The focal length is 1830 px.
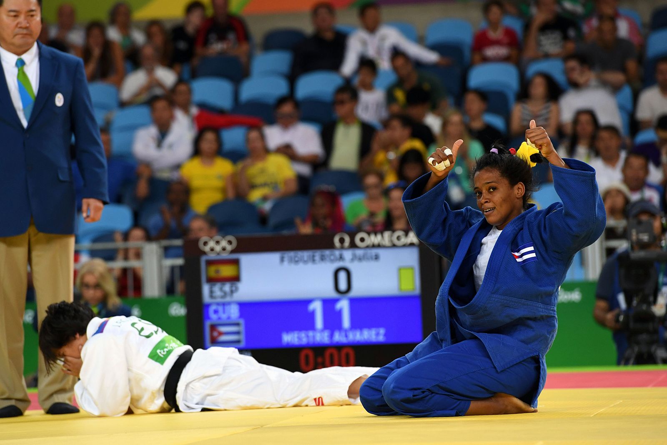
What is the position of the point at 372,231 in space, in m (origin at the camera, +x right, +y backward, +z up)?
(0.23, -10.95, -0.05)

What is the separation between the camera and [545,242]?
252 inches

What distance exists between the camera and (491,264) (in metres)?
6.44

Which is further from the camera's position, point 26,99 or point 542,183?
point 542,183

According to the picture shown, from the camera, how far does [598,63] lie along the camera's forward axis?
19078 mm

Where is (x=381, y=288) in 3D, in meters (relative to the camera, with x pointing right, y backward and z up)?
(0.28, -10.77, -0.39)

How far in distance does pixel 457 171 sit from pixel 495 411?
965 cm

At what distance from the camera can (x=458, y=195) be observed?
611 inches

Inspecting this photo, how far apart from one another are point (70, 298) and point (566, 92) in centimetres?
1015

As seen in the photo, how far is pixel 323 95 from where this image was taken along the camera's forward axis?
67.4ft

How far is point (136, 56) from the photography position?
22.3 meters

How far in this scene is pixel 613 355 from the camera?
1338 cm

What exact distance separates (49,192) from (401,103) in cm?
1060

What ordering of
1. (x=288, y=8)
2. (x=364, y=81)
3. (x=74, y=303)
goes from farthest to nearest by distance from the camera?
(x=288, y=8), (x=364, y=81), (x=74, y=303)

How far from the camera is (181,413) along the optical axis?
312 inches

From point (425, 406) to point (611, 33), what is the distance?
42.8 ft

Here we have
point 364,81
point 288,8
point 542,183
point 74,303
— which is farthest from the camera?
point 288,8

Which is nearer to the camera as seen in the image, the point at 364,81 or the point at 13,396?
the point at 13,396

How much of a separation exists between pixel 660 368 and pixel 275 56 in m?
10.8

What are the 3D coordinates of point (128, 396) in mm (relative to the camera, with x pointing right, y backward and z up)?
(-885, -7906, -751)

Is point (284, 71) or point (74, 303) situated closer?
point (74, 303)

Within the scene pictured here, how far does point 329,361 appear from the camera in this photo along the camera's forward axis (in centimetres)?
1059

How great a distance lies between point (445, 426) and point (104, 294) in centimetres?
767
